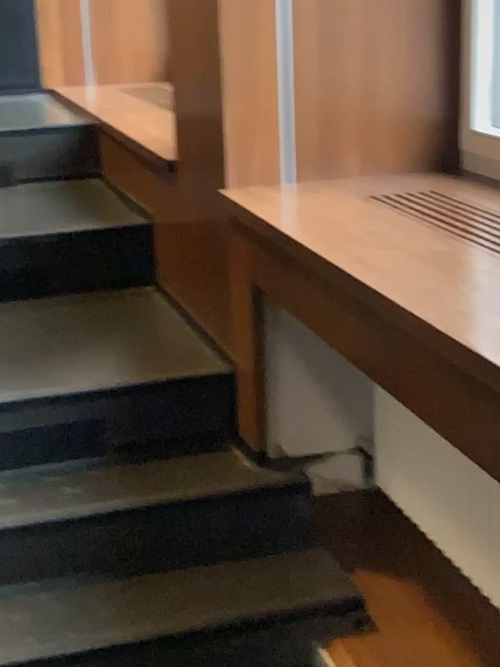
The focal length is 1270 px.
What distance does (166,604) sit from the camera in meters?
2.79

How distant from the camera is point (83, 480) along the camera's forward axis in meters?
3.09

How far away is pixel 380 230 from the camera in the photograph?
8.53ft

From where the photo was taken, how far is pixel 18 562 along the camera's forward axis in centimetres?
288

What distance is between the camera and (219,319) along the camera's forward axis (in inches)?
135

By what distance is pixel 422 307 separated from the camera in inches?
82.0

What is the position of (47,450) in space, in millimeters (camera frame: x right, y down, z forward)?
(-502, 289, 3160)

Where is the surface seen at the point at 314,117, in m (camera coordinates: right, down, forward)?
(0.16, -0.54, 3.13)

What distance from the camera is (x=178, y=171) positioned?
12.9ft

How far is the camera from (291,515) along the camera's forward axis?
3.06 m

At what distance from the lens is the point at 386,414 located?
3306 mm
